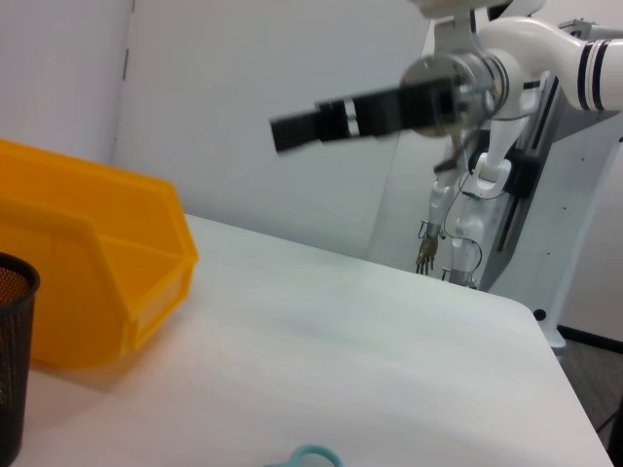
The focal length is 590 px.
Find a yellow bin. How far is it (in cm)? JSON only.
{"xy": [98, 264], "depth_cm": 38.3}
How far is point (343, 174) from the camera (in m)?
0.827
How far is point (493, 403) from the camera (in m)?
0.516
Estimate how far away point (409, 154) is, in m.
2.657
